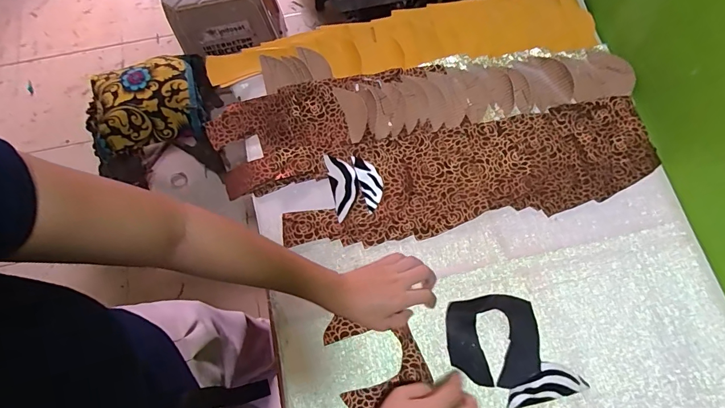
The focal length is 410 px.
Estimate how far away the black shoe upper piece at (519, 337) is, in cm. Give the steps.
Opposite edges: (446, 341), (539, 341)
Actual size ≈ 12.1 cm
Apparent size = 539 − 446 = 93 px
Depth = focal length × actual size ÷ apparent size = 410 × 12.1 ÷ 93 = 53.3 cm
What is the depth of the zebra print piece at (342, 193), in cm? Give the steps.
Opposite edges: (326, 154), (342, 222)
Actual size ≈ 10.2 cm
Apparent size = √((342 − 326)² + (222 − 154)²) = 70 px
Depth = focal length × actual size ÷ apparent size = 410 × 10.2 ÷ 70 = 59.7 cm
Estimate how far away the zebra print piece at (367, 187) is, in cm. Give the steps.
Opposite edges: (357, 157), (372, 211)
Actual size ≈ 8.3 cm
Apparent size = √((372 − 357)² + (211 − 157)²) = 56 px
Depth = focal length × actual size ÷ apparent size = 410 × 8.3 ÷ 56 = 60.8 cm
